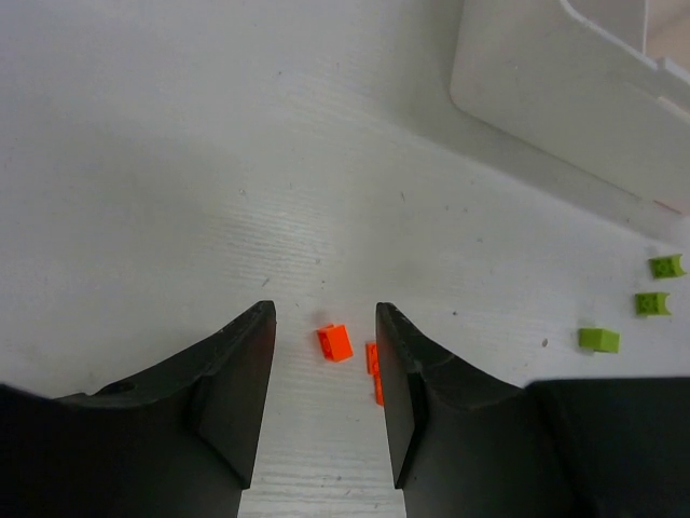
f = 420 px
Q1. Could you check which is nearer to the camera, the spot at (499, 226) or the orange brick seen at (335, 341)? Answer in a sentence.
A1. The orange brick seen at (335, 341) is nearer.

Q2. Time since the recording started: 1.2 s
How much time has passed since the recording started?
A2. 1.2 seconds have passed since the recording started.

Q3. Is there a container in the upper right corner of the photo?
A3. Yes, there is.

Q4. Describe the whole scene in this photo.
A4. Two dark gripper fingers reach in from the bottom edge over a pale, speckled surface. Small orange blocks lie near the fingertips, and small green blocks lie off to the right. Part of a white container shows in the top right corner.

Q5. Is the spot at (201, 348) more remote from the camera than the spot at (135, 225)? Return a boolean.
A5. False

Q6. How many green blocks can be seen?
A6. There are three green blocks.

